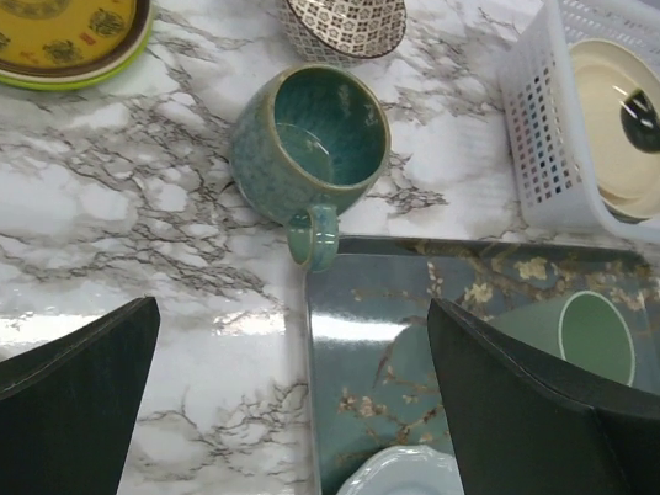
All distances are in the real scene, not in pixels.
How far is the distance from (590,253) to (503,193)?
12.2cm

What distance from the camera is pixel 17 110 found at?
308 mm

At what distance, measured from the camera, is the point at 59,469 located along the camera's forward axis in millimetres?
92

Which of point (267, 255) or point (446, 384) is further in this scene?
point (267, 255)

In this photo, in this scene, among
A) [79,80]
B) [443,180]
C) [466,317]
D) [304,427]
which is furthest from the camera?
[443,180]

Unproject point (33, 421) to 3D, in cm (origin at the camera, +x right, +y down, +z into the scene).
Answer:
(-5.3, 3.1, 8.3)

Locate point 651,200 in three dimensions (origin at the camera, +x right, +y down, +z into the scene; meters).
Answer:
(0.336, -0.050, 0.511)

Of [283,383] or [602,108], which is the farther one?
[602,108]

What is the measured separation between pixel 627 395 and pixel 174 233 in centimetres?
30.5

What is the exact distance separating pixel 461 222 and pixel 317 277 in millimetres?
170

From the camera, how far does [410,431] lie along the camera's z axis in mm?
378

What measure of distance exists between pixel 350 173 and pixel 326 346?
0.134m

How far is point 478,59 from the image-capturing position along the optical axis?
1.770ft

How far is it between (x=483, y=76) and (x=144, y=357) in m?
0.506

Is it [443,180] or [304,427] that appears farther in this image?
[443,180]

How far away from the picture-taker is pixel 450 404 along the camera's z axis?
0.422 feet

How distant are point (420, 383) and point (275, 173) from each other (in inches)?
8.29

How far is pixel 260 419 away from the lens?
33.3 cm

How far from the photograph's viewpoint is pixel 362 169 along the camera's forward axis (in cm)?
35.7

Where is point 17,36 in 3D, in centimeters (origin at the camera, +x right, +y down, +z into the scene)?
(-20.5, -13.9, 30.6)

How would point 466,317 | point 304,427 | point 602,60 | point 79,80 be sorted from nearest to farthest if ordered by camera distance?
point 466,317, point 79,80, point 304,427, point 602,60

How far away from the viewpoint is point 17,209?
0.965ft

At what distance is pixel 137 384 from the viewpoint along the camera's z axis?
132 mm
